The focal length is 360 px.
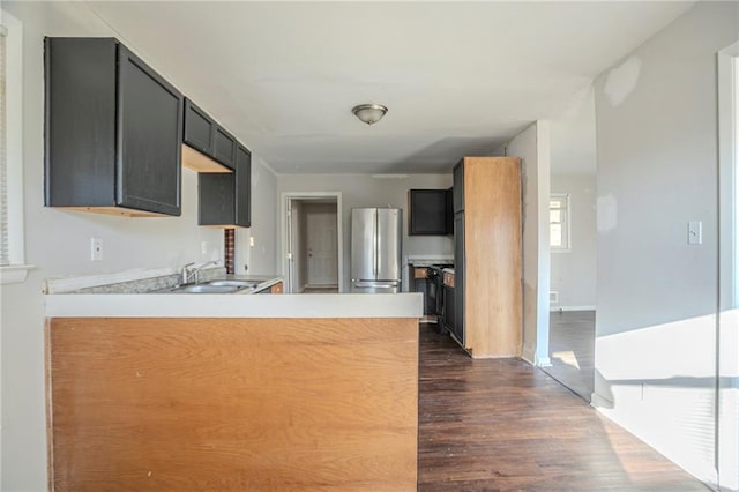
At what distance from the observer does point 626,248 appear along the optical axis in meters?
2.28

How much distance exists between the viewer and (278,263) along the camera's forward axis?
19.8 feet

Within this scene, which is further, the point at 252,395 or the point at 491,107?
the point at 491,107

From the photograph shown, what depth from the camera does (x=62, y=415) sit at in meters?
1.47

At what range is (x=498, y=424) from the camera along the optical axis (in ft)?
7.86

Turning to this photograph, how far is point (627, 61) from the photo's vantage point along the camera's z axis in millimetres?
2277

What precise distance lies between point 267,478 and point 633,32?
2915mm

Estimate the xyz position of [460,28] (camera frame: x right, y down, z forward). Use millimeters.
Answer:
(492, -1182, 1948)

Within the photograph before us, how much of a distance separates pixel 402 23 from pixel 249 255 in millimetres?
3333

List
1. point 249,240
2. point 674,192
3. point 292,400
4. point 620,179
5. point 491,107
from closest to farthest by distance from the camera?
point 292,400 < point 674,192 < point 620,179 < point 491,107 < point 249,240

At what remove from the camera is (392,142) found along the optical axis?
4.23m

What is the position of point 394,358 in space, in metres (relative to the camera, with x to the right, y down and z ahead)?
(0.10, 0.44, 1.41)

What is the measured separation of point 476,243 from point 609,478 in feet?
7.68

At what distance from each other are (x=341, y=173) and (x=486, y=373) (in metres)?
3.97

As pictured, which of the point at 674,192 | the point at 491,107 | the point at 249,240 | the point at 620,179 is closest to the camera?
the point at 674,192

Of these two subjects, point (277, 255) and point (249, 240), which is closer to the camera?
point (249, 240)

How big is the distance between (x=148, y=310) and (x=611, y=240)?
107 inches

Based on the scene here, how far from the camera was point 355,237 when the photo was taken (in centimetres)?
561

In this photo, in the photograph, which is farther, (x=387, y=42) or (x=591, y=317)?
(x=591, y=317)

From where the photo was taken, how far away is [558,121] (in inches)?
138

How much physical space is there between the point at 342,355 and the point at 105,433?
40.5 inches

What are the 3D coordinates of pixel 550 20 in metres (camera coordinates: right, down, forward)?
(0.95, -1.19, 1.89)

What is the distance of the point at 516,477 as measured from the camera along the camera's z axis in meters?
1.86
